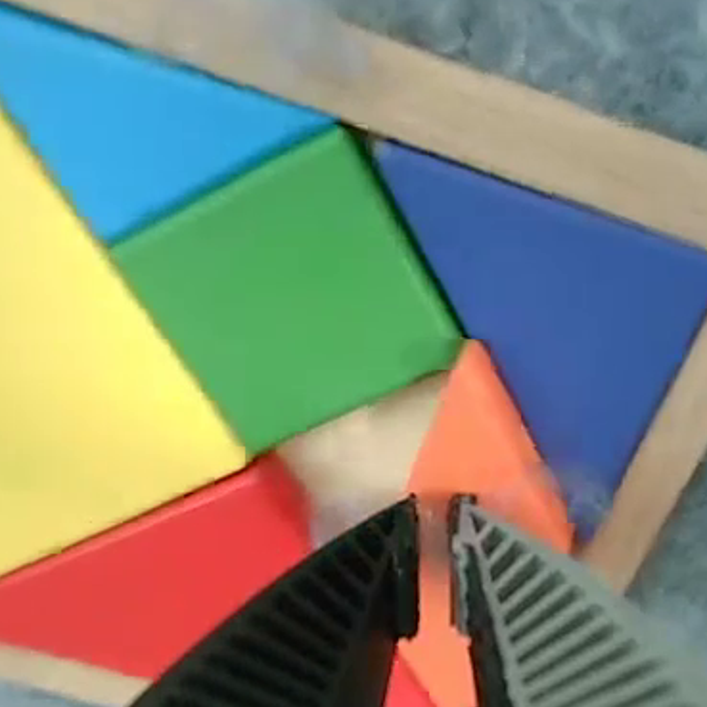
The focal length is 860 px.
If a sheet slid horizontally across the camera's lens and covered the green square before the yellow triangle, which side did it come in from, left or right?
Right
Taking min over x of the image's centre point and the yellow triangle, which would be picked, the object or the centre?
The object
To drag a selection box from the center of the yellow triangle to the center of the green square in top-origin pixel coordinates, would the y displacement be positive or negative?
Negative
